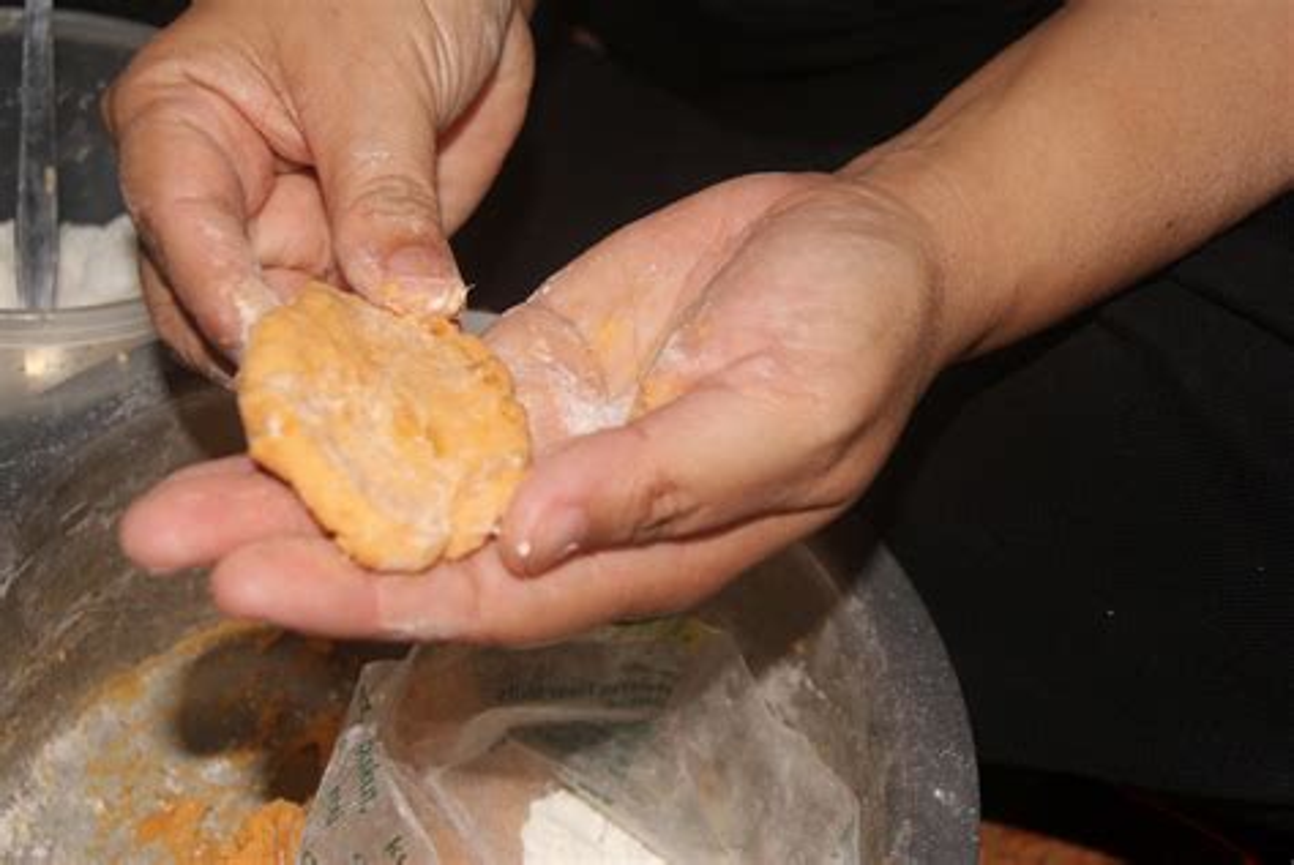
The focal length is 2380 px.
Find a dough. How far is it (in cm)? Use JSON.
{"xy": [383, 427], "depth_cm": 49.5}
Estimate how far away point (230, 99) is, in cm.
54.3
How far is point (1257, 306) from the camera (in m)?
0.602
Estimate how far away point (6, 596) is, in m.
0.551
